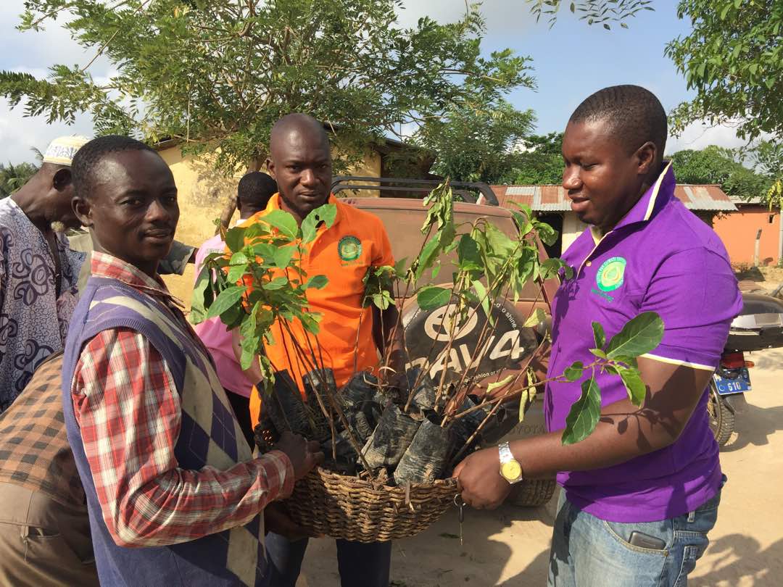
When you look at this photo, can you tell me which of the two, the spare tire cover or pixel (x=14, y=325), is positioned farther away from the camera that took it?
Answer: the spare tire cover
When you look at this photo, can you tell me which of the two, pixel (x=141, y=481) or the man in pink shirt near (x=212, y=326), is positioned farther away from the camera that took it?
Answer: the man in pink shirt near (x=212, y=326)
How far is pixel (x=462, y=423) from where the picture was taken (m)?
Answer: approx. 2.67 m
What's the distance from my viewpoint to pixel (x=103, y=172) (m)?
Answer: approx. 2.38 m
